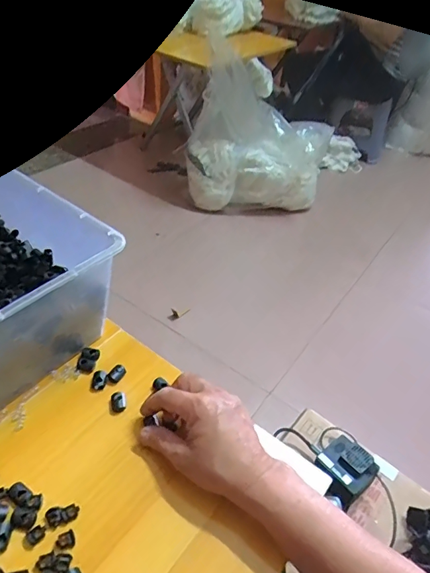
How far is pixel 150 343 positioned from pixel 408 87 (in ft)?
5.288

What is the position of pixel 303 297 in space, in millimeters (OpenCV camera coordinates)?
(316, 39, 1532)

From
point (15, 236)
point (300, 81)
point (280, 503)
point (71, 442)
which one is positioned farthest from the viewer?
point (300, 81)

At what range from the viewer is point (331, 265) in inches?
58.18

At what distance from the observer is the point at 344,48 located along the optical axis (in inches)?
69.28

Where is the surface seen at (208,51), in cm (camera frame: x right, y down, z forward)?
(-1.9, -71.7, 131.7)

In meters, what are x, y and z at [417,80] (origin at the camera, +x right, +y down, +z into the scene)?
(0.922, -0.940, 1.968)

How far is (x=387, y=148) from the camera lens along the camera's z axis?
217.8cm

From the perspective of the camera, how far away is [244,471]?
375 mm

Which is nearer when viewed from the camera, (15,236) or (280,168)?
(15,236)

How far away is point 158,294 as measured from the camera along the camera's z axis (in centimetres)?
130.0

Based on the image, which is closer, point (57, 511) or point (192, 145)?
point (57, 511)

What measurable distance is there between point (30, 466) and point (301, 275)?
1201 millimetres

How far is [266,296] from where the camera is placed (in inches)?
59.13

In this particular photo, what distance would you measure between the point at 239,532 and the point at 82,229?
35.7cm

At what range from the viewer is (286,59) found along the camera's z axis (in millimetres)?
2202

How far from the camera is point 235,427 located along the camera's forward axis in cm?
39.8

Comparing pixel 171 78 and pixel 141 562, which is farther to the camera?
pixel 171 78

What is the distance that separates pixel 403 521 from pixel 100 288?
584 millimetres

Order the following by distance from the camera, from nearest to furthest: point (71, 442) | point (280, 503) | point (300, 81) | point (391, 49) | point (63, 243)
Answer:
point (280, 503)
point (71, 442)
point (63, 243)
point (391, 49)
point (300, 81)

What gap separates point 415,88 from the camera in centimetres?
194.8

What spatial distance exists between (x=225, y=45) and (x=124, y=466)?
4.069 ft

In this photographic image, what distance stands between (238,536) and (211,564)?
0.177ft
